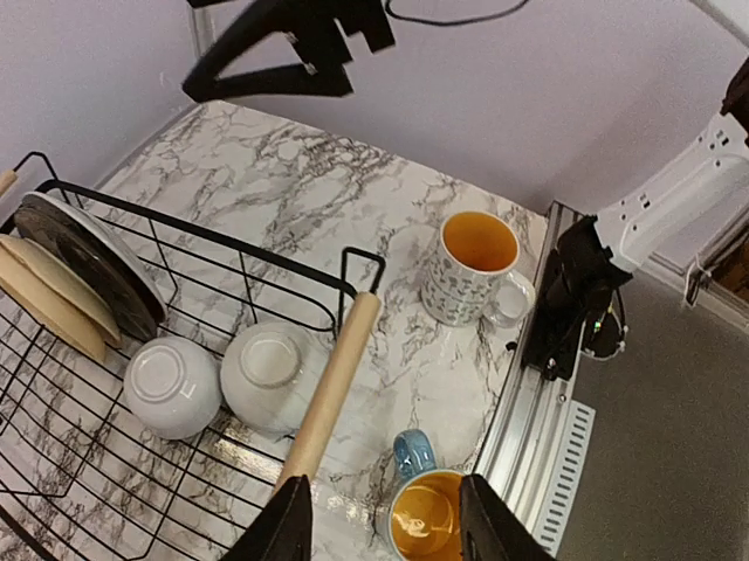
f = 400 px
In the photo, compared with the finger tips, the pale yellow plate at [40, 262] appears higher.
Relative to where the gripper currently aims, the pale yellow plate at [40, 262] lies 301 mm to the left and 3 mm up.
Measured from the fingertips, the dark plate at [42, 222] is 362 mm away.
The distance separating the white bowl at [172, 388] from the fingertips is 308 mm.
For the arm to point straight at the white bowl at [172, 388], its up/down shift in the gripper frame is 132 mm down.
